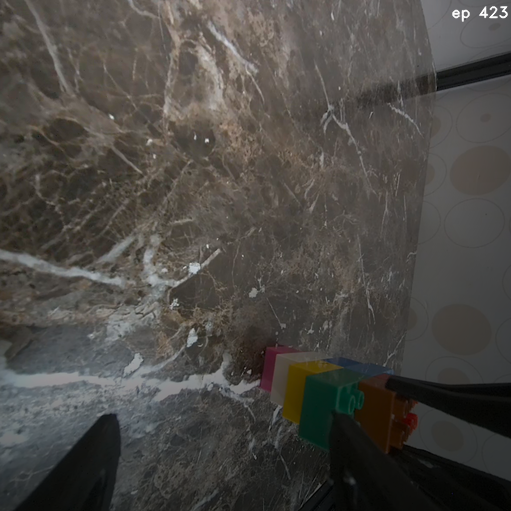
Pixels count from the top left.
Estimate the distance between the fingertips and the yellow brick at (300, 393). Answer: around 9.1 cm
